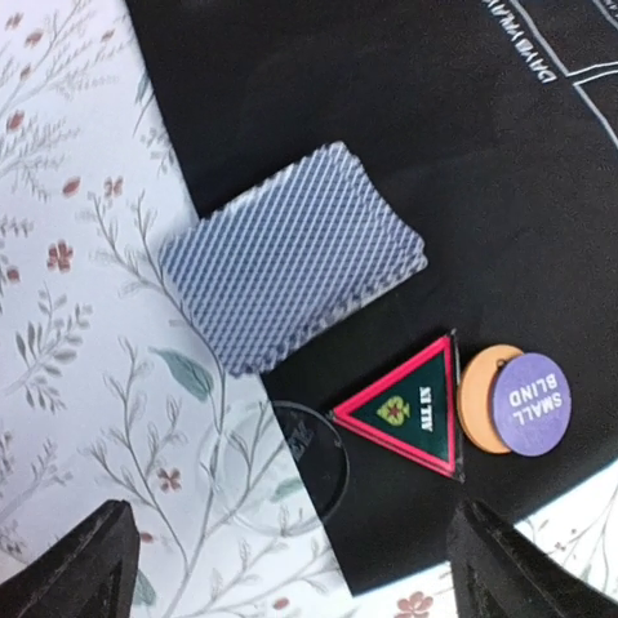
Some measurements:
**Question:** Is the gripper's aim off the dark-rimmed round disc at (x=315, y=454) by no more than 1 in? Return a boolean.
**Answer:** false

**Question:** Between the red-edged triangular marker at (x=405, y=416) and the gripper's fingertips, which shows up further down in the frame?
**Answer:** the gripper's fingertips

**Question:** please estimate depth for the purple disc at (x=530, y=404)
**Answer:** 6.8 in

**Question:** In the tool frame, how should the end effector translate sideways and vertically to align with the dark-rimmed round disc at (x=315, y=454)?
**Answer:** right by 0.4 in, down by 2.0 in

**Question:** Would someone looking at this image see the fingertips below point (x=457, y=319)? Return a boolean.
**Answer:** true

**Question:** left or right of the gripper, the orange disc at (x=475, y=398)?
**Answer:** right

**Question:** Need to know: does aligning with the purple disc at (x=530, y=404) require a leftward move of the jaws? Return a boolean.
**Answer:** false

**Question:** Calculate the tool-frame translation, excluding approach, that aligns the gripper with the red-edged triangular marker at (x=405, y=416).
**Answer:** right by 1.9 in, down by 1.4 in

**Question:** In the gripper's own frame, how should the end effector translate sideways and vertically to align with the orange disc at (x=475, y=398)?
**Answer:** right by 3.1 in, down by 1.0 in

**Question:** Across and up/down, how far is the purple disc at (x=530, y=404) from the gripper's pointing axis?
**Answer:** right by 4.2 in, down by 1.1 in

